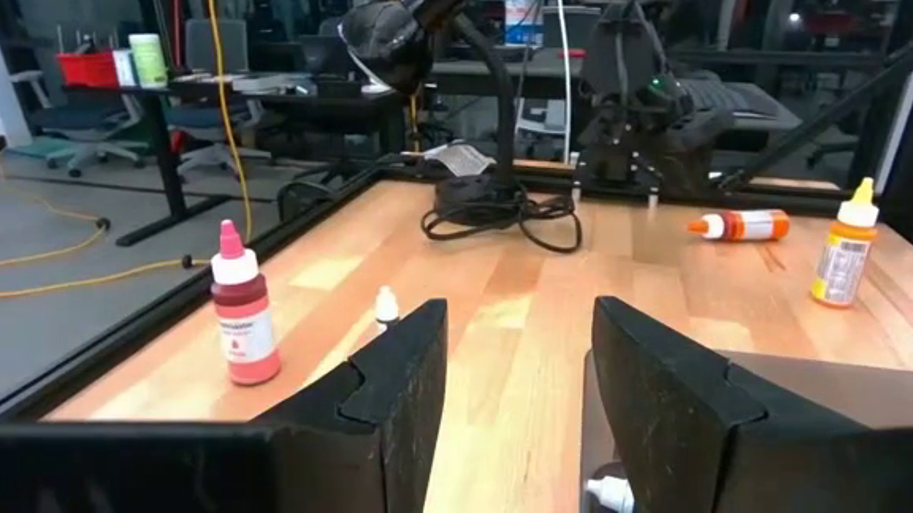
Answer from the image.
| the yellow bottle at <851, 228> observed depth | 447 mm |
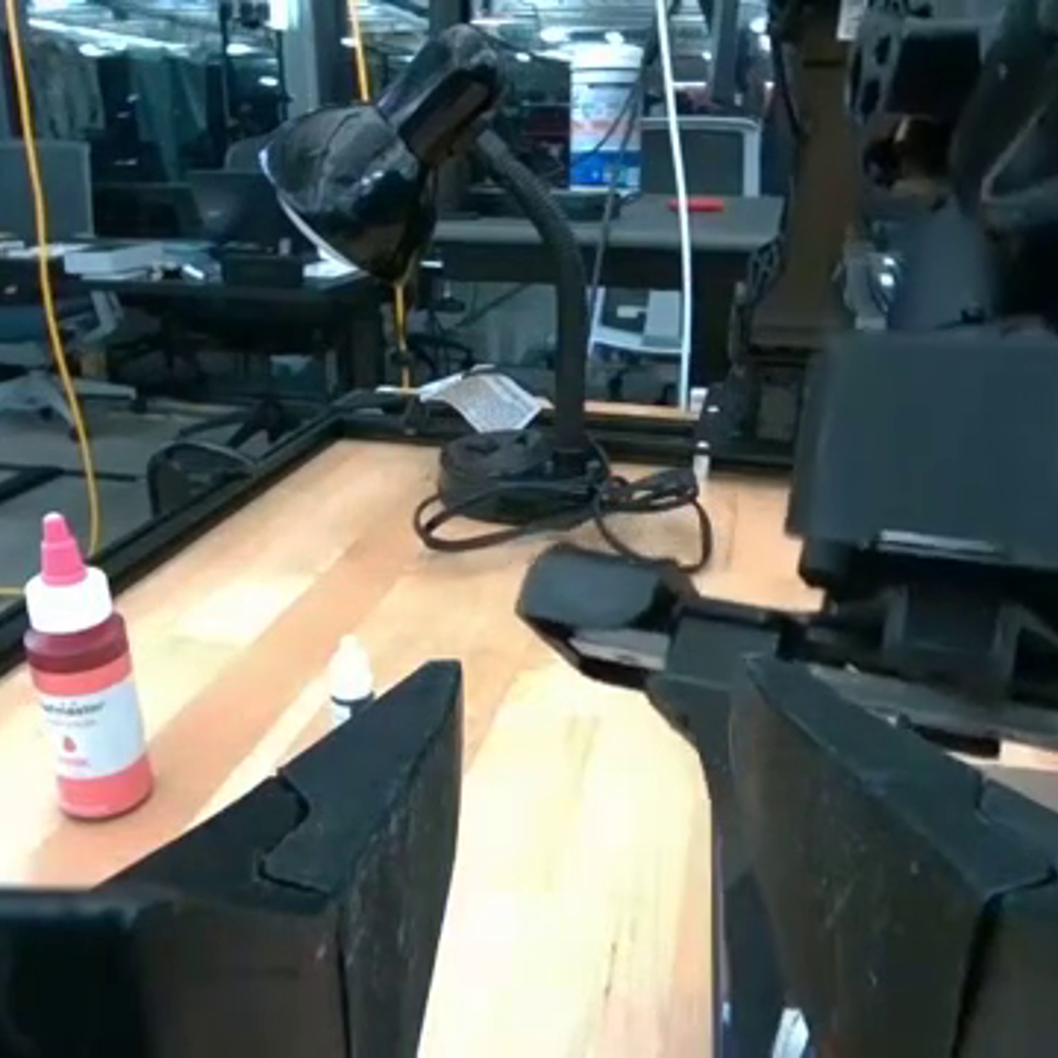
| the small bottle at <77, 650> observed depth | 339 mm |
